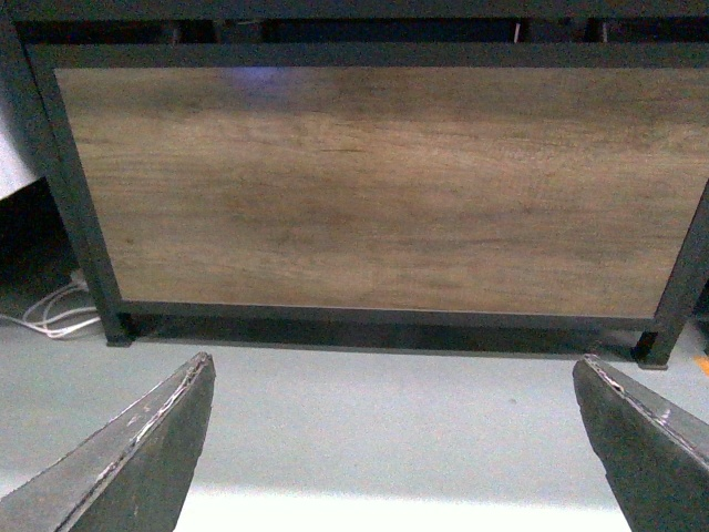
Depth difference? the wood-grain panel at (377, 188) vs. the spot at (74, 488). I need it in cm. Digits only.
=> 61.4
How far is it from the wood-grain panel at (377, 188) over to the spot at (157, 75)? I need it in cm. Digits only.
=> 34.8
Which of the spot at (157, 75) and the spot at (655, 436) is the camera farther from?
=> spot at (157, 75)
More than 150 cm between the camera and the spot at (274, 87)?
=> No
what is distance between the spot at (227, 248) and the spot at (521, 320)
I need it in cm. Digits only.
=> 52.9
